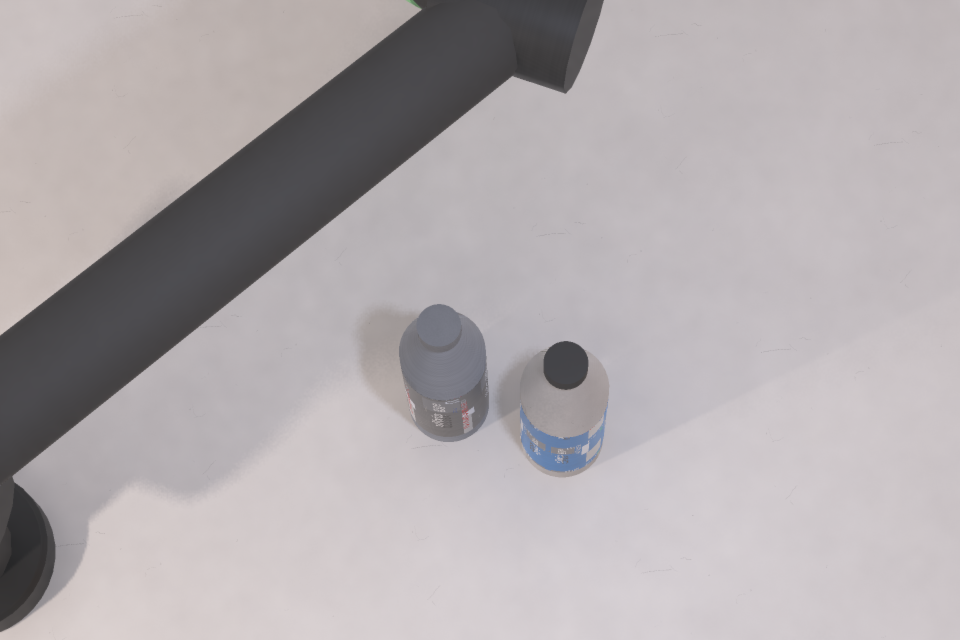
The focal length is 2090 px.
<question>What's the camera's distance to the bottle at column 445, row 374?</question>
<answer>1.43 metres</answer>
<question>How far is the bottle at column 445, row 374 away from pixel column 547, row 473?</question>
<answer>0.16 metres</answer>
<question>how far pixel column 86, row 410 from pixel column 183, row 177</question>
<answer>0.42 metres</answer>
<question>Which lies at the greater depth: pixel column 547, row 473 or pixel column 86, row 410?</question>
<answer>pixel column 547, row 473</answer>
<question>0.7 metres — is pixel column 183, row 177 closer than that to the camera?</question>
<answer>no</answer>
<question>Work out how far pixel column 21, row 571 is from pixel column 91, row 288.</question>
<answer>0.34 metres</answer>
